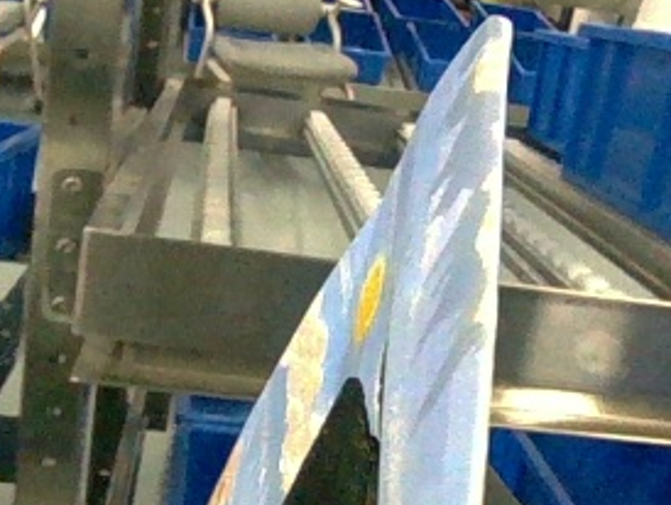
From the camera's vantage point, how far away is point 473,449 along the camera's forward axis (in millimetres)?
79

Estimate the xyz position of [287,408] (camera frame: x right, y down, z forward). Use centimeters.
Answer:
(-0.7, 2.2, 14.0)

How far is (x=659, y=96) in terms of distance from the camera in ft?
2.954

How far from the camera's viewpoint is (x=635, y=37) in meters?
0.947

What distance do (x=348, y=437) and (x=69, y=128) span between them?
662mm

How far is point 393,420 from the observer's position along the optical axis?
3.47 inches

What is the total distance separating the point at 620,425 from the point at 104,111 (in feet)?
1.399

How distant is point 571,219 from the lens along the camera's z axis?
1034 mm

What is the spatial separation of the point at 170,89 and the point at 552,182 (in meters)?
0.515

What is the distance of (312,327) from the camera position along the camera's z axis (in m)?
0.141

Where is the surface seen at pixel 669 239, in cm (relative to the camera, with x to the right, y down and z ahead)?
(29.6, -1.3, 88.1)

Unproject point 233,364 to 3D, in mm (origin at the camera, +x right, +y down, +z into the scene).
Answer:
(-68, 73, 656)

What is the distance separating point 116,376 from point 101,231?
104mm

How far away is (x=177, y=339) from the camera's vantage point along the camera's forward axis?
2.088 ft

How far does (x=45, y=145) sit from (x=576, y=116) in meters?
0.600

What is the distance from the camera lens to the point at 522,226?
96.5 centimetres

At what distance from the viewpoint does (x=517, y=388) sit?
0.681m
